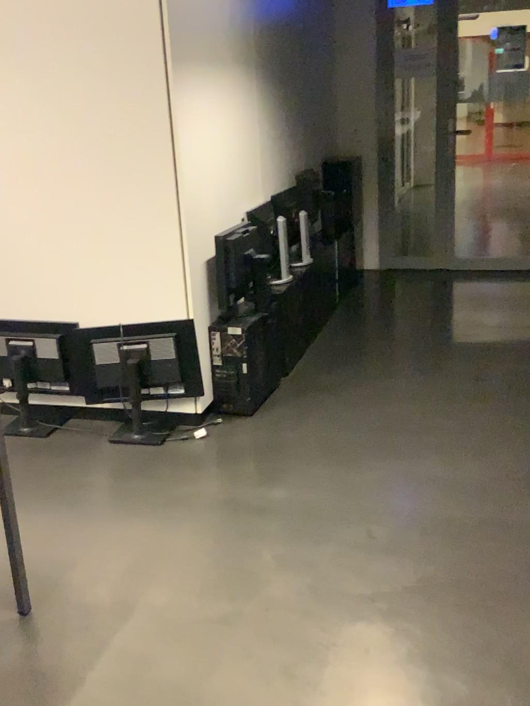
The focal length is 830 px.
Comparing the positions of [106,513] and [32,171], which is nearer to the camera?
[106,513]

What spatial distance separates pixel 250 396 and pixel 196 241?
77 centimetres

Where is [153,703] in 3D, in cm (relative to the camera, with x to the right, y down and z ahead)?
(-28, 88, 210)

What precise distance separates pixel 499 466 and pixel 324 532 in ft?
2.70

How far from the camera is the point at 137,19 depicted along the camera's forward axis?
3256 millimetres

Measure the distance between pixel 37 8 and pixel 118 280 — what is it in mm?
1156

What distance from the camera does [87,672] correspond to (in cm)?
222

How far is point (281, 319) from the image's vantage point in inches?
177

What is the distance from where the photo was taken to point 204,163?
3.65 meters

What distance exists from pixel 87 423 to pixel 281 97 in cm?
221

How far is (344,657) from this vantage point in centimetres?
222

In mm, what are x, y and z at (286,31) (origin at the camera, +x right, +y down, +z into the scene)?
(120, -1862, 4757)

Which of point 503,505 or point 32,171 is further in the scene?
point 32,171

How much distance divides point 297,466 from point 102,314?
114 cm

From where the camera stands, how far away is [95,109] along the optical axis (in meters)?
3.43

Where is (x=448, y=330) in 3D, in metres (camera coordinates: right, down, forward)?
(1.09, -0.13, 4.86)

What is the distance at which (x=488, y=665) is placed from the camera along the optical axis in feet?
7.09

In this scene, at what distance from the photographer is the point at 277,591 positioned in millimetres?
2532

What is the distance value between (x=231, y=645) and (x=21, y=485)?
53.0 inches

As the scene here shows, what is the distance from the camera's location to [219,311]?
3811mm
